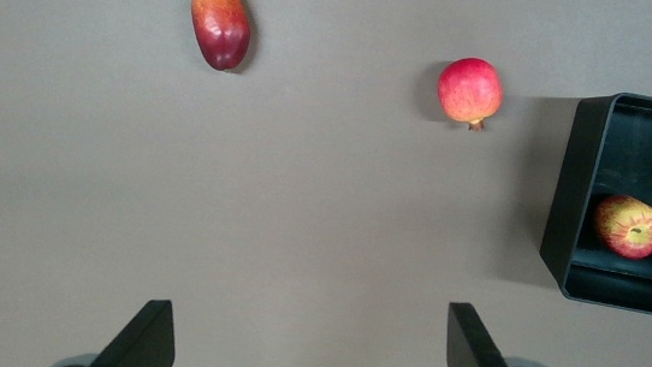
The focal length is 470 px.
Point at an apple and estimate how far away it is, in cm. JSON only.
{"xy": [628, 224], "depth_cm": 55.4}
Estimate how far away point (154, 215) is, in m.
0.668
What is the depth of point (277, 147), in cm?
63.8
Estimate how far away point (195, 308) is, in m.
0.688
